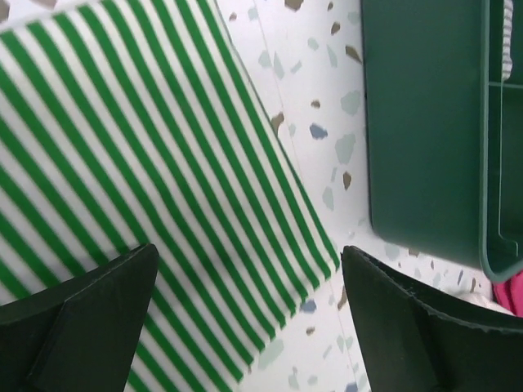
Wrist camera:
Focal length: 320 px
[request] Which way, and how far, should the hand shift sideways to be centered on the magenta cloth @ <509, 291>? No need to be exact. Answer in a sentence.
[reply] I'd say 12 inches to the right.
[request] How far apart are the fingertips and the fabric @ <139, 139>? No need to be exact. Tell me briefly.
[reply] Around 3 inches to the fabric @ <139, 139>.
[request] Camera distance of the magenta cloth @ <509, 291>? No need to be exact. Tell me briefly.
[reply] Around 15 inches.
